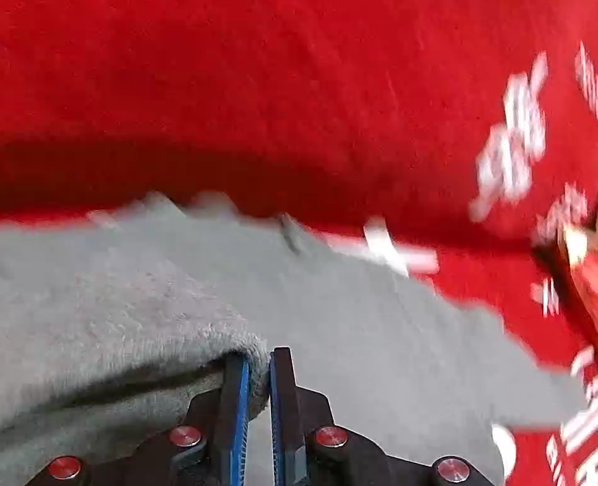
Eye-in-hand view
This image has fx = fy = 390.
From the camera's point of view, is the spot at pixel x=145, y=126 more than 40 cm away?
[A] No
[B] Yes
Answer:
[A] No
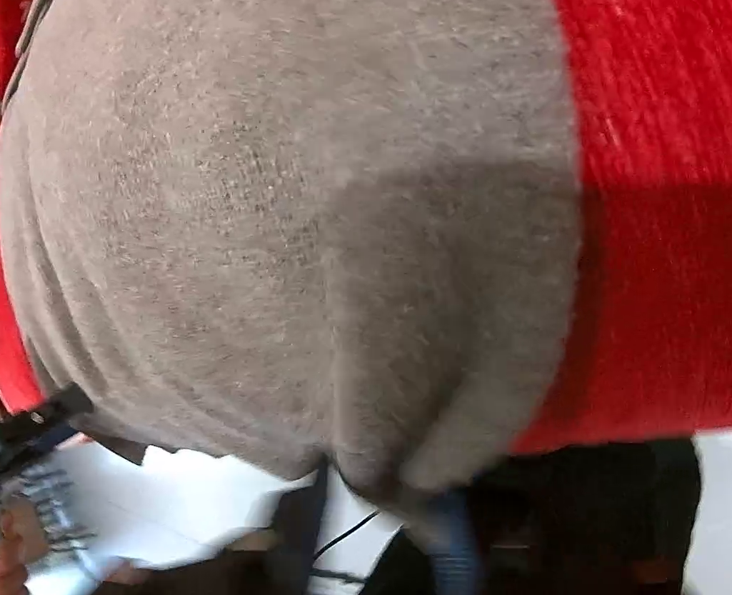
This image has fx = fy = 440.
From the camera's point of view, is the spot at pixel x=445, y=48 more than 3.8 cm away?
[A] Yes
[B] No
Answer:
[A] Yes
